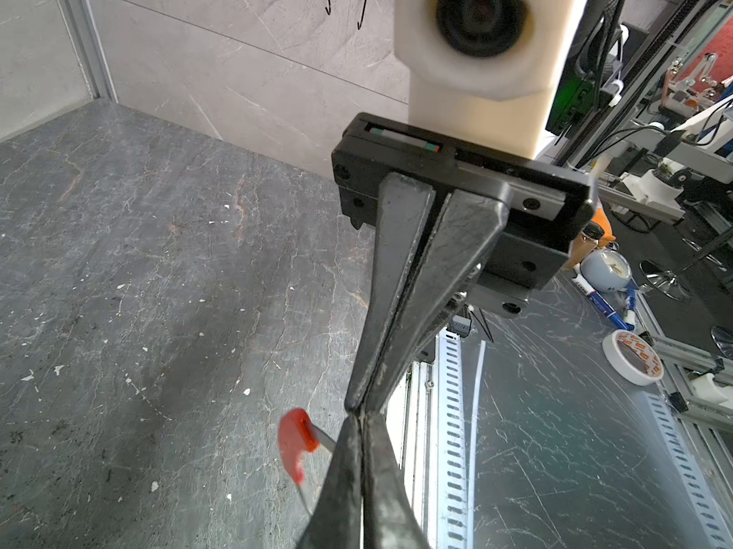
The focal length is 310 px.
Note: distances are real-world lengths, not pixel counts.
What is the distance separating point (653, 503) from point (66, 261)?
84.9cm

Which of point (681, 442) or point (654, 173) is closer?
point (681, 442)

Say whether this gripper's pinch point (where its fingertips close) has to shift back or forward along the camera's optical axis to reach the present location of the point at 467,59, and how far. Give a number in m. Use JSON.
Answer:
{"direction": "back", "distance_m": 0.031}

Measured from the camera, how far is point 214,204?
1.815 ft

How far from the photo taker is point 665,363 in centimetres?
59.5

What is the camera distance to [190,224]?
1.682ft

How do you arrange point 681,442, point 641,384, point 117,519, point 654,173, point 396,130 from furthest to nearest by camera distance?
point 654,173 > point 641,384 > point 681,442 > point 117,519 > point 396,130

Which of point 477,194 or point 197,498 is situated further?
point 197,498

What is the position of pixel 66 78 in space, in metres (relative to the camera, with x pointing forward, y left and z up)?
(0.610, 0.617, 0.378)

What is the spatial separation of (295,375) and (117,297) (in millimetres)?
256

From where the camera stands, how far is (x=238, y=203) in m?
0.571

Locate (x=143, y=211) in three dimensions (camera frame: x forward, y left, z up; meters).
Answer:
(0.503, 0.370, 0.099)

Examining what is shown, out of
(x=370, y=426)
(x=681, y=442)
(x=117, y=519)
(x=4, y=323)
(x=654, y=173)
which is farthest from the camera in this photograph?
(x=654, y=173)

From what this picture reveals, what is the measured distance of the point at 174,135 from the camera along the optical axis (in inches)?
25.46

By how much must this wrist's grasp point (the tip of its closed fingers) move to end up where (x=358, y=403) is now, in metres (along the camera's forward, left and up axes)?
(0.002, 0.001, 0.009)

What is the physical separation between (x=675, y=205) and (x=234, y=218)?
132.8 centimetres

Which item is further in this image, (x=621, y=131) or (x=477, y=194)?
(x=621, y=131)

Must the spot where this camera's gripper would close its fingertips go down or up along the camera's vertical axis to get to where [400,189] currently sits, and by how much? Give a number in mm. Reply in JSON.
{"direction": "up", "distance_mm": 75}

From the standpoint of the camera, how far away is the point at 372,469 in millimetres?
77

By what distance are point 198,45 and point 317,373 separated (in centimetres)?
65.6

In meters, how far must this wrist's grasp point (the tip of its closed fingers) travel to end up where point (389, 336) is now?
0.030

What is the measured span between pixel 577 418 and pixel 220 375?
514 mm

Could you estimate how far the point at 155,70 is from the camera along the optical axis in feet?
2.149

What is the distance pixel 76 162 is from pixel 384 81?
1.890ft

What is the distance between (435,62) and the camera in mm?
69

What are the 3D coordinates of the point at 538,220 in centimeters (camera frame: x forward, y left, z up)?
(12.1, -6.8, 2.0)

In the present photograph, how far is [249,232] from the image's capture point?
0.537 metres
